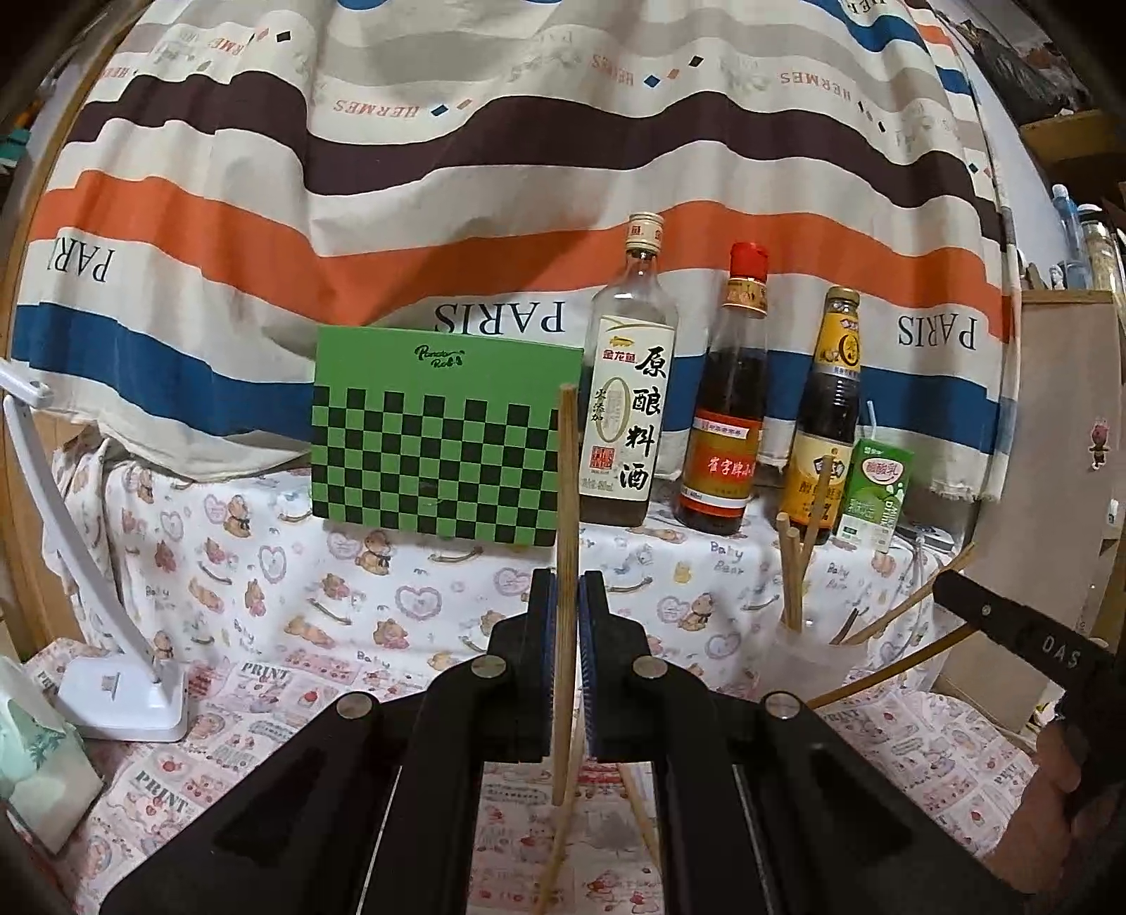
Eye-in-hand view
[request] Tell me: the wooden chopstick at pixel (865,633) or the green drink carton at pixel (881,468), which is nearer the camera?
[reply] The wooden chopstick.
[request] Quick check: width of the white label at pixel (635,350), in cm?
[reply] ~5.7 centimeters.
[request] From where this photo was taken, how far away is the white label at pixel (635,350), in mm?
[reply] ~312 millimeters.
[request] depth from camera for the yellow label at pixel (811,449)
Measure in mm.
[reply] ~346 millimeters.
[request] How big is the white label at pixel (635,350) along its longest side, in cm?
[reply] ~13.8 centimeters.
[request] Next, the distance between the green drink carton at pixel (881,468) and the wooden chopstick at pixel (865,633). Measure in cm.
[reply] ~18.0 centimeters.
